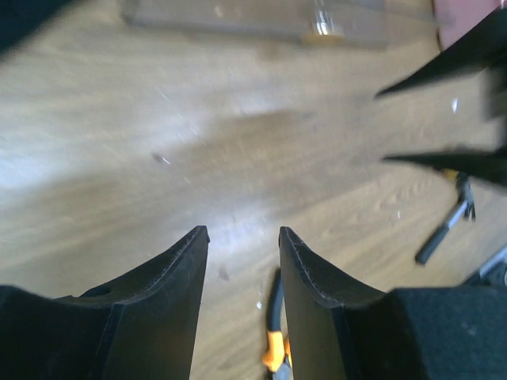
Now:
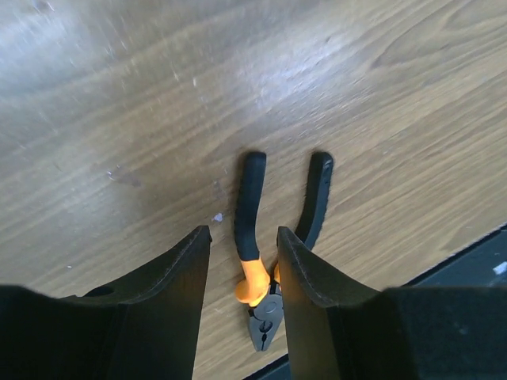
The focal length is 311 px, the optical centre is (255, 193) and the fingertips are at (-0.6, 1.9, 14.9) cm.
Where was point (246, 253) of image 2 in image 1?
[274, 326]
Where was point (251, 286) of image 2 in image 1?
[274, 352]
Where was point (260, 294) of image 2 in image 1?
[278, 361]
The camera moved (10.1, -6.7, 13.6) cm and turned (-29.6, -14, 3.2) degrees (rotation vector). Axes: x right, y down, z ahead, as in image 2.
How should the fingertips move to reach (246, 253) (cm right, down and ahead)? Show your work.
Match in image 1: (274, 326)
Lens distortion: small
Without the rotation = (274, 326) rotated by (29.6, 14, -3.2) degrees = (353, 156)
Disparity in x = 353 - 246 = 107 px
Pixels from centre = 353 - 255 = 98 px
Depth = (focal length * move right - pixels from centre * move ahead) / disparity = (311 * 10.1 - 98 * 13.6) / 107 = (3141.1 - 1332.8) / 107 = 1808.3 / 107 = 16.9 cm
Right of the camera = (x - centre x) * depth / focal length = (246 - 255) * 16.9 / 311 = -0.5 cm
Down from the camera = (y - centre y) * depth / focal length = (253 - 193) * 16.9 / 311 = 3.3 cm
From the fingertips = (right, down, depth) - fingertips = (-0.5, 3.3, 16.9) - (-0.6, 1.9, 14.9) = (0.1, 1.4, 2.0) cm
Is that point where the fingertips would close? no
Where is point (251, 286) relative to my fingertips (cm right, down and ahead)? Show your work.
Match in image 1: (274, 352)
Lens distortion: small
Without the rotation = (274, 352) rotated by (29.6, 14, -3.2) degrees = (352, 178)
Disparity in y = 178 - 286 = -108 px
Pixels from centre = 178 - 193 = -15 px
Depth = (focal length * move down - pixels from centre * move ahead) / disparity = (311 * (-6.7) - (-15) * 13.6) / (-108) = (-2083.7 - (-204)) / (-108) = -1879.7 / (-108) = 17.4 cm
Right of the camera = (x - centre x) * depth / focal length = (251 - 255) * 17.4 / 311 = -0.2 cm
Down from the camera = (y - centre y) * depth / focal length = (286 - 193) * 17.4 / 311 = 5.2 cm
From the fingertips = (right, down, depth) - fingertips = (-0.2, 5.2, 17.4) - (-0.6, 1.9, 14.9) = (0.4, 3.3, 2.5) cm
Is that point where the fingertips would close? no
